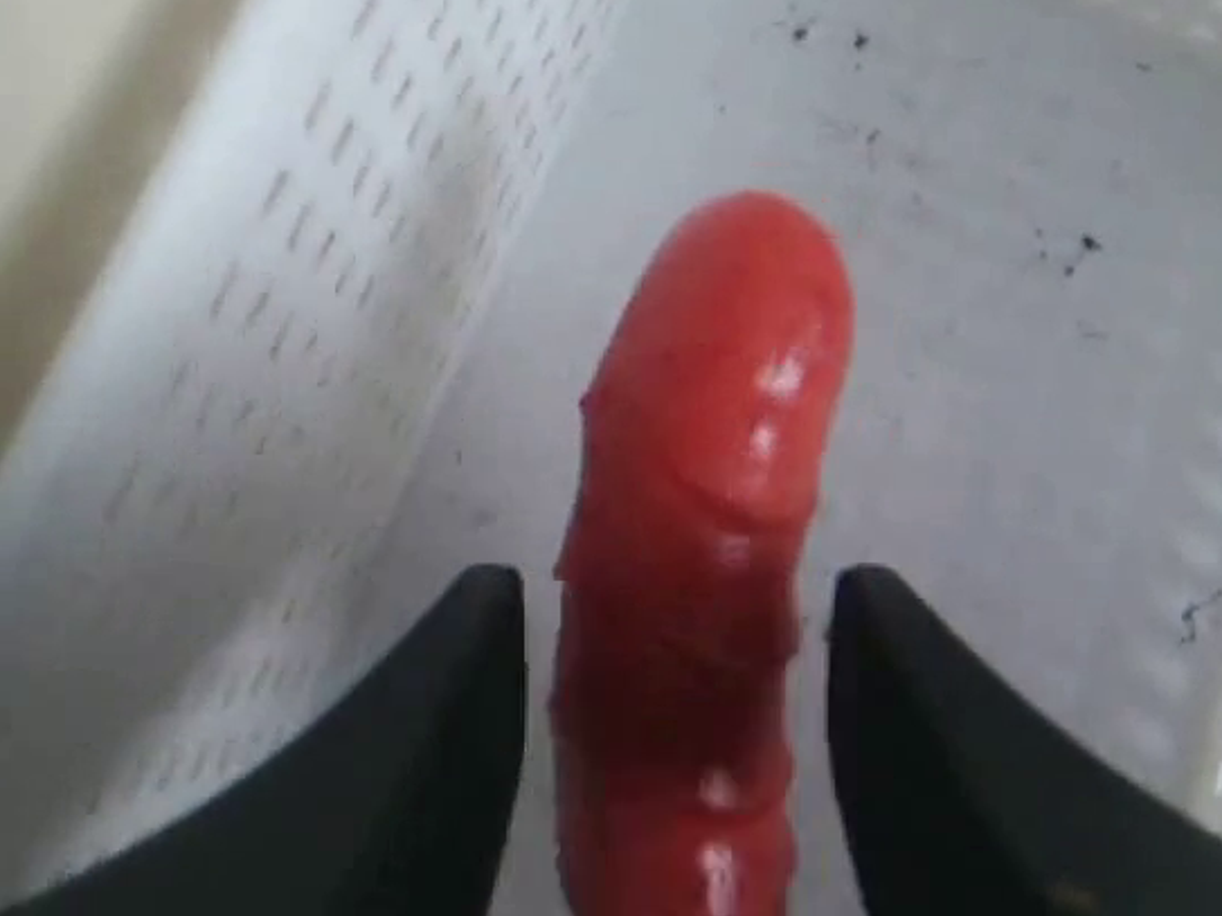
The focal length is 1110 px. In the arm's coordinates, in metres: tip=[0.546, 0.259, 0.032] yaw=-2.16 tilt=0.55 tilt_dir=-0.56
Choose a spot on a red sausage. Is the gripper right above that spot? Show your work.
Red sausage: at (712, 428)
Going straight down, the gripper lands at: (686, 650)
Gap right in the image: about 0.001 m
Gap up in the image: about 0.021 m
Image right, in the arm's axes = (cos(yaw), sin(yaw)) = (cos(-2.16), sin(-2.16)) = (-0.556, -0.831)
Image up, in the arm's axes = (-sin(yaw), cos(yaw)) = (0.831, -0.556)
Move = gap right * image right + gap up * image up = 0.001 * (-0.556, -0.831) + 0.021 * (0.831, -0.556) = (0.017, -0.013) m
New position = tip + move = (0.546, 0.259) + (0.017, -0.013) = (0.563, 0.246) m
Length of the move = sqrt(0.017^2 + (-0.013)^2) = 0.021 m
Lined up (within 0.02 m)? 0.021 >= 0.02, so no
